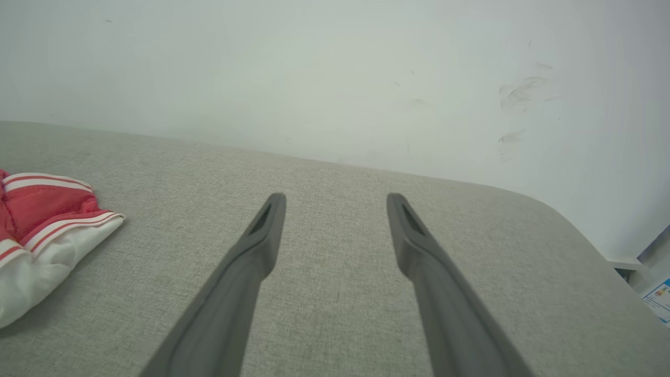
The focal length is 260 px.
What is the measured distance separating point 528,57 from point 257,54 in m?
0.509

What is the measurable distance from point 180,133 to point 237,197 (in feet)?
1.441

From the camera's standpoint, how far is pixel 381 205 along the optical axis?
1.006 ft

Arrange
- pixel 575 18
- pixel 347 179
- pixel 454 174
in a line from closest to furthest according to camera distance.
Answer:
pixel 347 179, pixel 575 18, pixel 454 174

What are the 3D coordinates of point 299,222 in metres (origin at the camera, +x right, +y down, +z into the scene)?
(-0.035, 0.038, 0.262)

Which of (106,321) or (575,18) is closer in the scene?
(106,321)

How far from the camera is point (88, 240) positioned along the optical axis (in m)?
0.208

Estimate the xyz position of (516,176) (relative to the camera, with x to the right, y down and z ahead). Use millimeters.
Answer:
(416, -22, 576)

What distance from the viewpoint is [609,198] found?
58.1 cm

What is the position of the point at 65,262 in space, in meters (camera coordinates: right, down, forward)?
(-0.211, 0.060, 0.189)

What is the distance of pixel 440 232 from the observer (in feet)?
0.921

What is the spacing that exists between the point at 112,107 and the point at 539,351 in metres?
0.861

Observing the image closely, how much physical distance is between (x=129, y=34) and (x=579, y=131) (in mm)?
949

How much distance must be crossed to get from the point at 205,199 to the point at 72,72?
0.616m

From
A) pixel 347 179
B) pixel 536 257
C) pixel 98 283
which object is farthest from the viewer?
pixel 347 179

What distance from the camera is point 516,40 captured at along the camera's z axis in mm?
441

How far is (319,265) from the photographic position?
221 mm

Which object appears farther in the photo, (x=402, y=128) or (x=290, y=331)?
(x=402, y=128)

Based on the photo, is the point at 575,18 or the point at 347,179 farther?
the point at 575,18

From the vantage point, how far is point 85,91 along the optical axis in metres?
0.583

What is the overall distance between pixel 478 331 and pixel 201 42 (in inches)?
24.45

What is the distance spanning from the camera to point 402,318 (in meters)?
0.193

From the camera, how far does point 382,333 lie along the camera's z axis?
0.597 feet
